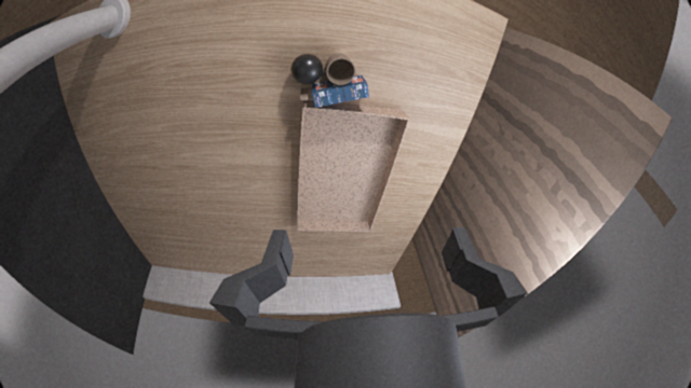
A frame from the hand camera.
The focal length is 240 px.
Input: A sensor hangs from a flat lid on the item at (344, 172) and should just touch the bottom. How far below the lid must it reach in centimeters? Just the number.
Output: 4
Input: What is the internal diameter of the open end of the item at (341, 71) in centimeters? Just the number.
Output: 5
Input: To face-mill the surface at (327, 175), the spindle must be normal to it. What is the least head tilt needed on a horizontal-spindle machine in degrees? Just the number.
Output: 90
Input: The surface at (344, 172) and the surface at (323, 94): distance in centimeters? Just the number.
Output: 23
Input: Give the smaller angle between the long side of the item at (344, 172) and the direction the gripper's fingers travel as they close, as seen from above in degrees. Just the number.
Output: 81
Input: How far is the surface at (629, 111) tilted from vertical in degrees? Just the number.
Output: 0
